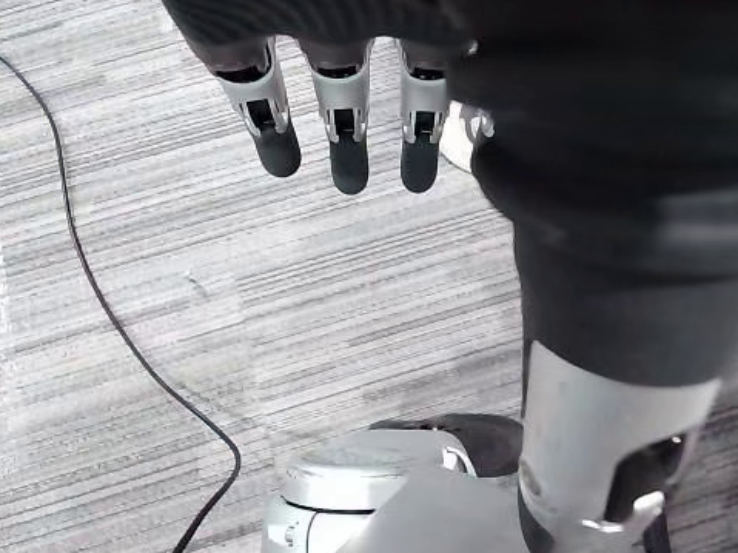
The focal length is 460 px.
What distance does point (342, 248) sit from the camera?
57.8cm

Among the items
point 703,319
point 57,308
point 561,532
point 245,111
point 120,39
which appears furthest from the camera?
point 120,39

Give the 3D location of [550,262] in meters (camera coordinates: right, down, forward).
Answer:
(0.027, -0.002, 0.067)

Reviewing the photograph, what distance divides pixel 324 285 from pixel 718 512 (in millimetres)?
492

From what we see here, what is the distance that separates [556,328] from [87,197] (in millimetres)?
695

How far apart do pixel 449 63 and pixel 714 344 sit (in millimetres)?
57

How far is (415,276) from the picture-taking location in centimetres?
55.8

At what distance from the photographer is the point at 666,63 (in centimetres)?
4.8

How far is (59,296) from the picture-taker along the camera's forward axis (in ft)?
1.960

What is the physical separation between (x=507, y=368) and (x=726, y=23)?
1.648 ft

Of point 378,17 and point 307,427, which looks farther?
point 307,427

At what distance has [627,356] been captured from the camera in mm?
69

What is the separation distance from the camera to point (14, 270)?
24.25 inches

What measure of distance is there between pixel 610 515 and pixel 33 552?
2.096 ft

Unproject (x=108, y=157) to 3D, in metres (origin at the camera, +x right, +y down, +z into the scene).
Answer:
(-0.344, -0.156, 0.650)

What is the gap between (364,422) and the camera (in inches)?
20.13

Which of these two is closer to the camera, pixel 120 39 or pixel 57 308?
pixel 57 308

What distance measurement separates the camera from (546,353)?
0.079 meters

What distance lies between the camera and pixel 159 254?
0.601m

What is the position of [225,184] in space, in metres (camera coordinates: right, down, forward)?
(-0.184, -0.118, 0.621)

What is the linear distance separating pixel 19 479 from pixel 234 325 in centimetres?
28.8

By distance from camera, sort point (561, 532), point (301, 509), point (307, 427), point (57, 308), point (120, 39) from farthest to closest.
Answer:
1. point (120, 39)
2. point (57, 308)
3. point (307, 427)
4. point (301, 509)
5. point (561, 532)

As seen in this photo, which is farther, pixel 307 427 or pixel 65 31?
pixel 65 31
